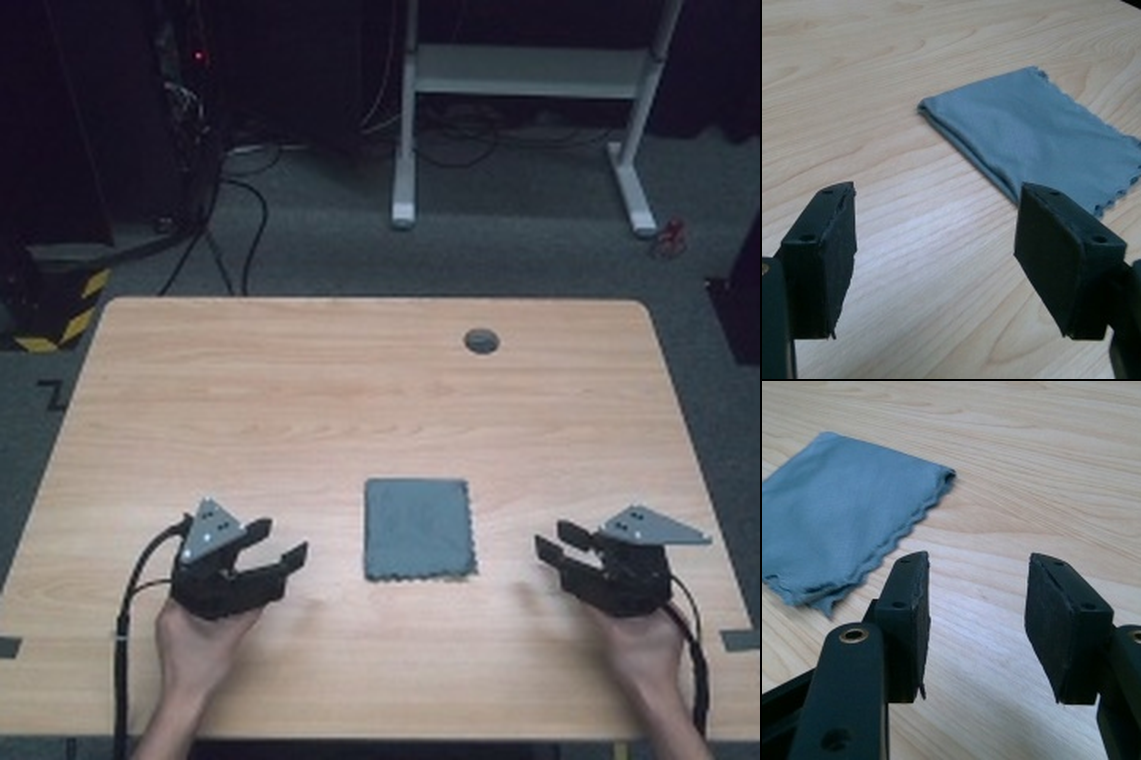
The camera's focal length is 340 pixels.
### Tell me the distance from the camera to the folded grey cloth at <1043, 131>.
0.247 m

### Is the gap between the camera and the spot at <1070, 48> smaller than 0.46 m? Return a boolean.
true

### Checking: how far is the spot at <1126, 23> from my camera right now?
0.443 m

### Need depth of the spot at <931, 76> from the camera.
0.266 m

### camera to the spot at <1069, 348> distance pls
0.150 m

